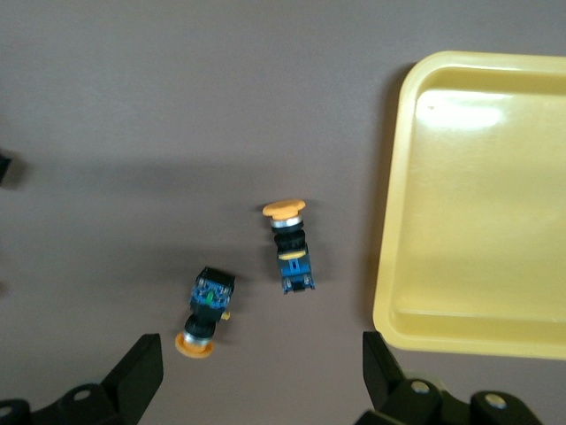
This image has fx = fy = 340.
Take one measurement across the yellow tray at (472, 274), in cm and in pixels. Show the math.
True span ≈ 26.2 cm
Opposite edges: (468, 351), (484, 53)
Span in the image = √((484 − 468)² + (351 − 53)²) = 298 px
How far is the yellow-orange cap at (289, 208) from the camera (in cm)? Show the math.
True span ≈ 3.7 cm
Opposite edges: (264, 214), (305, 205)
Span in the image = √((305 − 264)² + (214 − 205)²) = 42 px
Distance = focal length × true span / span in the image = 340 × 3.7 / 42 = 30.0 cm
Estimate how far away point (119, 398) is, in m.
0.11
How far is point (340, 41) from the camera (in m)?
0.29
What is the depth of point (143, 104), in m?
0.31
